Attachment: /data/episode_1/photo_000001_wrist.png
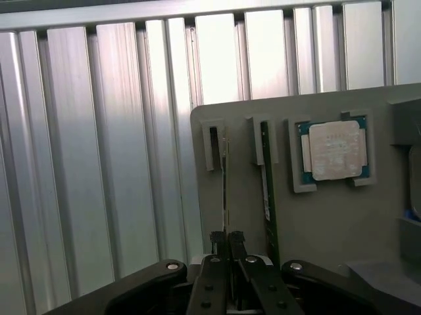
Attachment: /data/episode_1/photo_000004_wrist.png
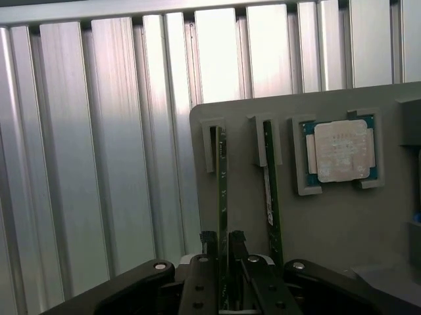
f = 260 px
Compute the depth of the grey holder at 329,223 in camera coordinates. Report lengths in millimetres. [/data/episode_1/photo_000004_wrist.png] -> 200 millimetres
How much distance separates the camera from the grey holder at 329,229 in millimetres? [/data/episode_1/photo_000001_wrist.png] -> 210 millimetres
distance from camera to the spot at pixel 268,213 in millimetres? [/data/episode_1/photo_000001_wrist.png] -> 194 millimetres
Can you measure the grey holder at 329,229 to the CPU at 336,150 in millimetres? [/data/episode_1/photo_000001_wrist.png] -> 67 millimetres
